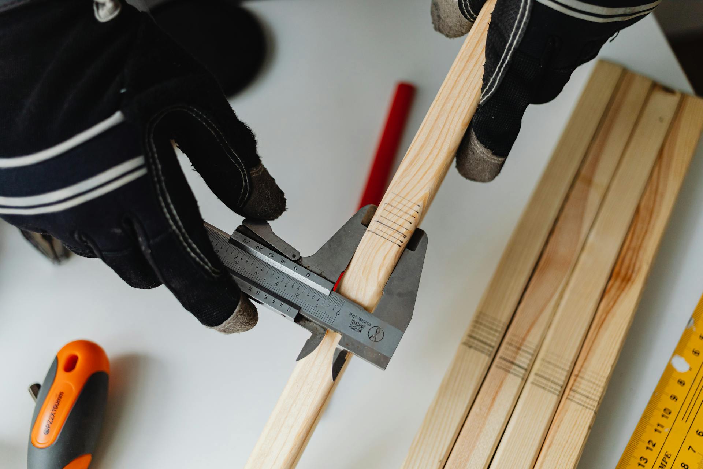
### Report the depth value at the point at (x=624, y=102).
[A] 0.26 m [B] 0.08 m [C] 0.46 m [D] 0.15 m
C

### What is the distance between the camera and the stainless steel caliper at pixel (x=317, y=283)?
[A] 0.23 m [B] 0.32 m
B

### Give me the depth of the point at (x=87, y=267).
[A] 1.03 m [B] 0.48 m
B

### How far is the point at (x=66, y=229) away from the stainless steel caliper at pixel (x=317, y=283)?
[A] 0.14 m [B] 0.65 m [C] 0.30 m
A

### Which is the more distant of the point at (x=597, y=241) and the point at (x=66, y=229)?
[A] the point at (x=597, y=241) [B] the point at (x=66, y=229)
A

